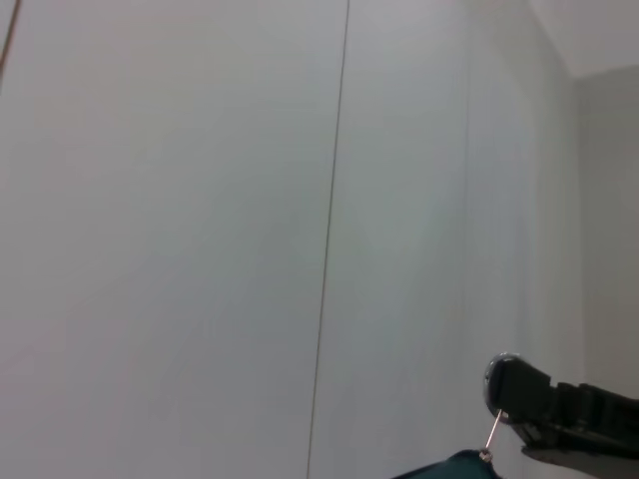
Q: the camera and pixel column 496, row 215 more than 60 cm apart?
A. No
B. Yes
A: B
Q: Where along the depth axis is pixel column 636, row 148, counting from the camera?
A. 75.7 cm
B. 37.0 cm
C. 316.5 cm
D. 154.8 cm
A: D
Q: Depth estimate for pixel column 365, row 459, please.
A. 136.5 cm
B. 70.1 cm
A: B
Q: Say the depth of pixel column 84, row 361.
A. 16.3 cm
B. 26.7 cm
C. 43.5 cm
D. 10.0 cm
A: C
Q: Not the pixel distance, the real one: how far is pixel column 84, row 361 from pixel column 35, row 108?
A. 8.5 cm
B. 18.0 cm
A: B
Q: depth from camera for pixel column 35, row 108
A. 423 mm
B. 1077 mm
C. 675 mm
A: A
